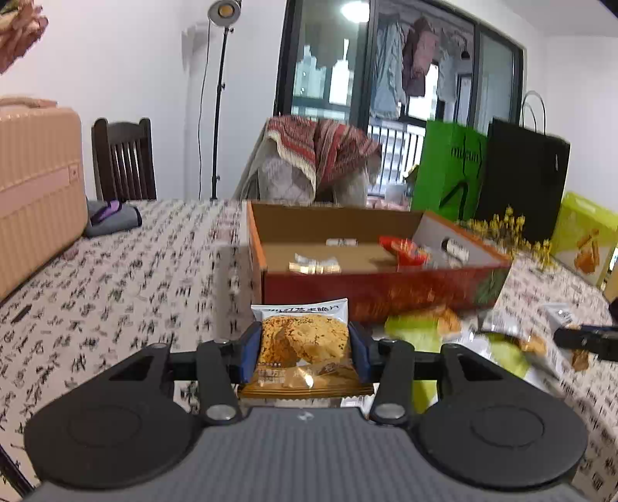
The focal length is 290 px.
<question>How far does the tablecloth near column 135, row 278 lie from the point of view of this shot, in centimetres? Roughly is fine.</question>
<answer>32 centimetres</answer>
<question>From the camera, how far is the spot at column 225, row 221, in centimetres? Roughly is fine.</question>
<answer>55 centimetres</answer>
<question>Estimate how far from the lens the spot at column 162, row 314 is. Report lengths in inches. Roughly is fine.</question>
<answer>11 inches</answer>
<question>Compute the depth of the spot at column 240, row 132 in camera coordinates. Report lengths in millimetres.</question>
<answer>1661 millimetres</answer>
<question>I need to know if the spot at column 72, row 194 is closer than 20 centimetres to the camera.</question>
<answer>no</answer>
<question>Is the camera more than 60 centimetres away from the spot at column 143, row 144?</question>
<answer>yes</answer>
